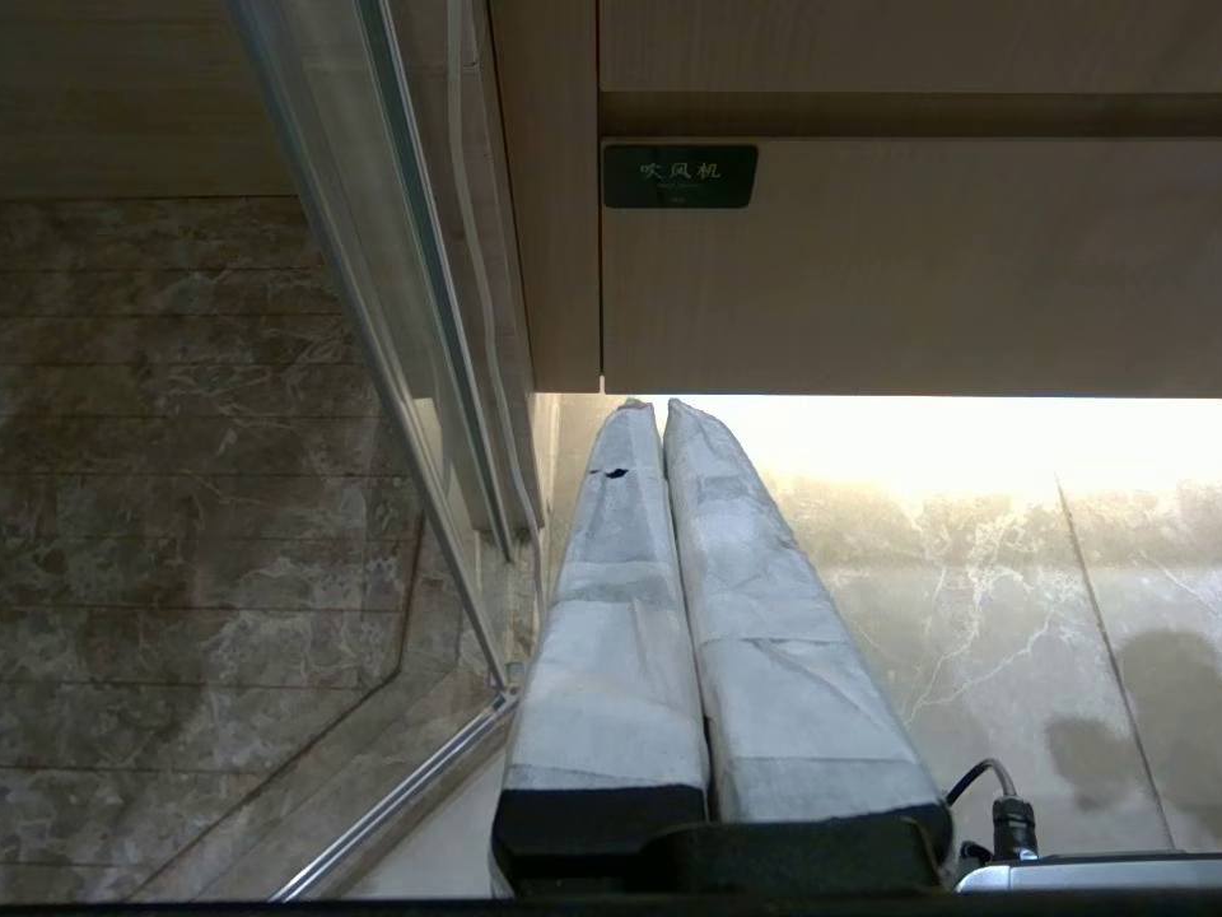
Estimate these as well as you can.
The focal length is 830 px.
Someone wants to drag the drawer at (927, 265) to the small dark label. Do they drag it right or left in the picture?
Left.

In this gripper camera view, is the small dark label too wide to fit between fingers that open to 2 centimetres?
Yes.

